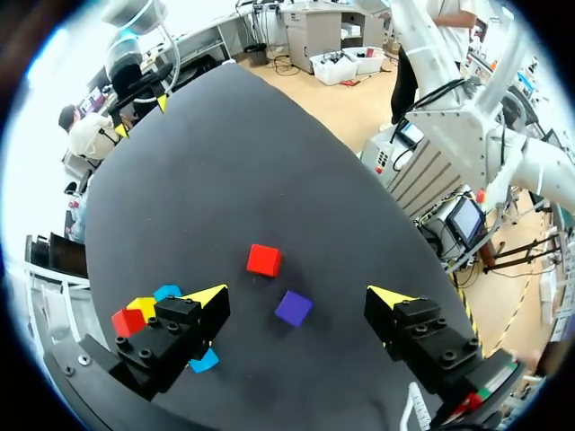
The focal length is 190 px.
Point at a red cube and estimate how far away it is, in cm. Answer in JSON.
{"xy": [264, 259], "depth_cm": 20.5}
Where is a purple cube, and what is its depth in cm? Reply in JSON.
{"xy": [294, 307], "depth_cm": 18.5}
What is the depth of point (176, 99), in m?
0.395
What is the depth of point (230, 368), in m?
0.189
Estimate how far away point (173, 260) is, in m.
0.244
